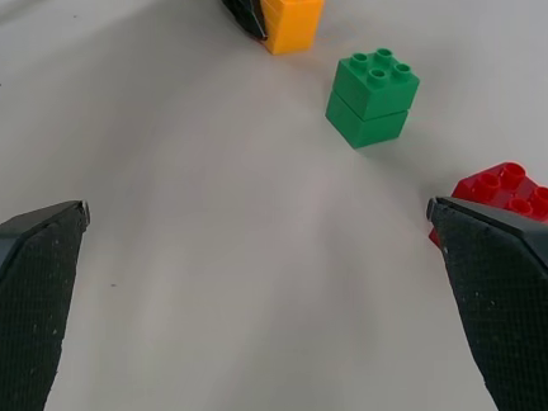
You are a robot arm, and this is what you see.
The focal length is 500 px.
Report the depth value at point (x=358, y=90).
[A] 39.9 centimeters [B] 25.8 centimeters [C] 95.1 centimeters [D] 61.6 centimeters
B
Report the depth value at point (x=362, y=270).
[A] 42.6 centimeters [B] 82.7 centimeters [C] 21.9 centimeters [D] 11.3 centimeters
C
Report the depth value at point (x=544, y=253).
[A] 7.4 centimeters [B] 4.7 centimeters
A
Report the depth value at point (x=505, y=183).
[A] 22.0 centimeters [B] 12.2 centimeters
A
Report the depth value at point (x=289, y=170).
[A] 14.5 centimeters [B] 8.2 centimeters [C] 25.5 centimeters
C
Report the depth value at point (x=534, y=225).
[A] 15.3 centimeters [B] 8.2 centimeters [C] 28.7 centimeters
B
